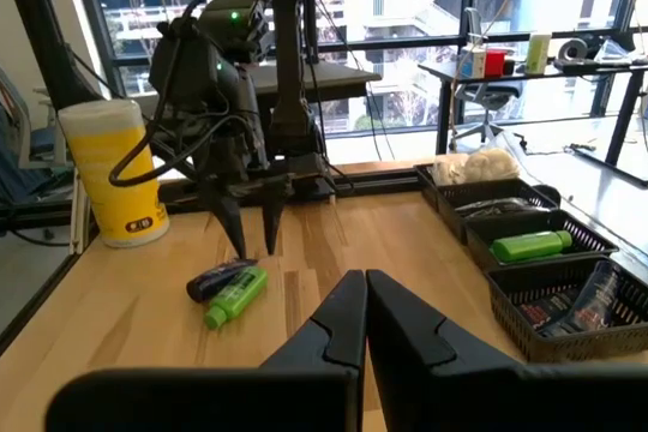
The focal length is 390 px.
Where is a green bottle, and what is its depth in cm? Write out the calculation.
Pixel: (246, 286)
Edges: (208, 325), (263, 270)
Apparent size = √((263 - 208)² + (325 - 270)²) = 78 px
Actual size ≈ 9.8 cm
Distance from the camera = focal length × actual size / apparent size = 390 × 9.8 / 78 = 49.0 cm
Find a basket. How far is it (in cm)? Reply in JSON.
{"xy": [519, 283], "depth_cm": 44.9}
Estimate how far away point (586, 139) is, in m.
3.437
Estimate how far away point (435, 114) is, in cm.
367.5
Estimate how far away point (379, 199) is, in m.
0.737
